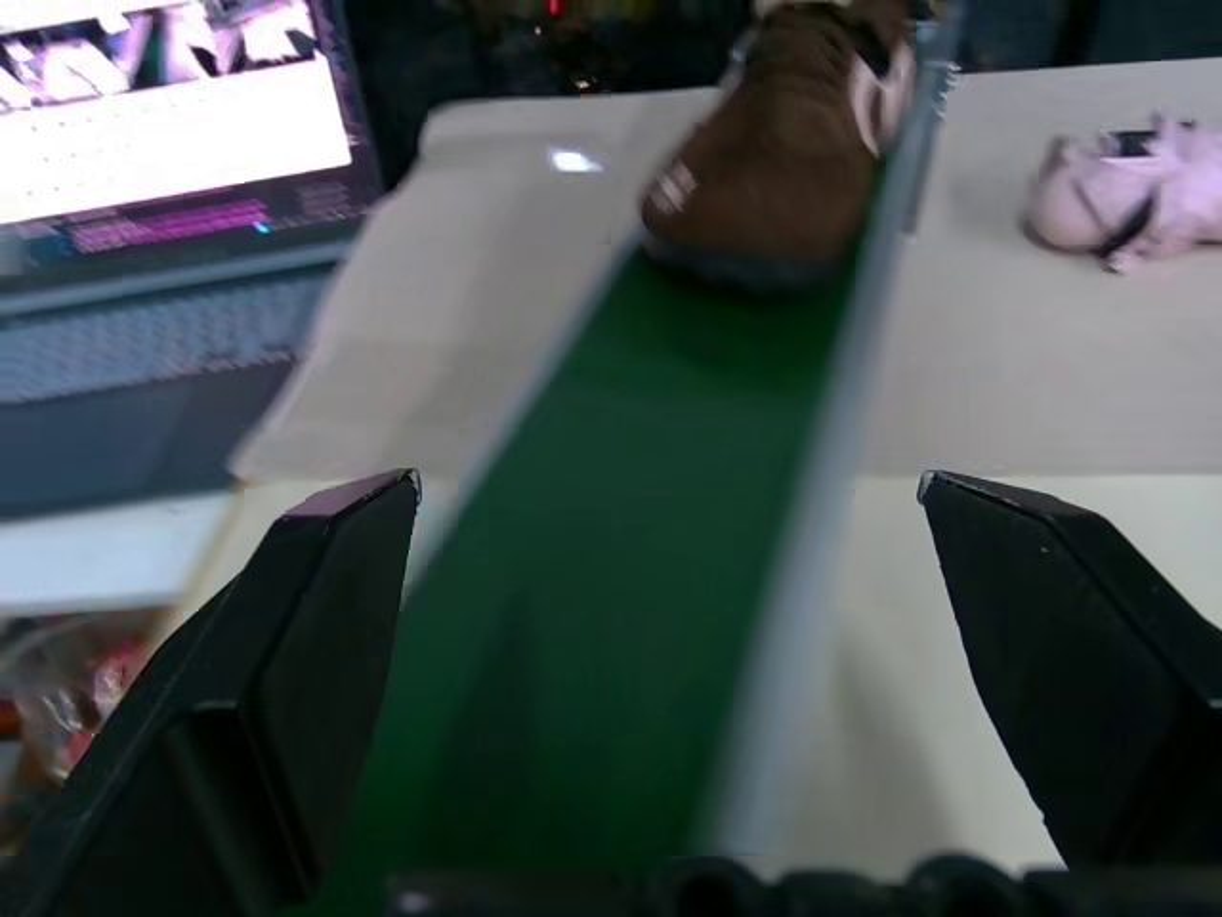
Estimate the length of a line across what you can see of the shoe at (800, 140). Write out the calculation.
Actual size ≈ 5.7 cm
Opposite edges: (726, 93), (874, 187)
Size in the image = sqrt((874 - 726)^2 + (187 - 93)^2) = 175 px
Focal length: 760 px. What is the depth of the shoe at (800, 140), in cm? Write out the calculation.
Depth = focal length * actual size / size in the image = 760 * 5.7 / 175 = 24.8 cm
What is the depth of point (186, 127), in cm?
47.3
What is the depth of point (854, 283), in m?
0.227
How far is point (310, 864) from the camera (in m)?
0.068
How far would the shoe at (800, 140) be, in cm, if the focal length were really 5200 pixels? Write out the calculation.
Depth = focal length * actual size / size in the image = 5200 * 5.7 / 175 = 169.4 cm
